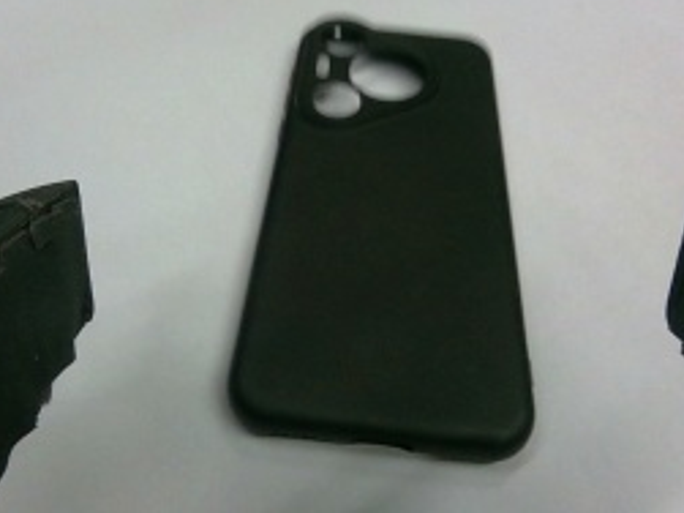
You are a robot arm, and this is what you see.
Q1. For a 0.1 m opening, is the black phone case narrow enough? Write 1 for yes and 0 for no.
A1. 1

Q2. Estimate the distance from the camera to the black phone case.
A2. about 0.170 m

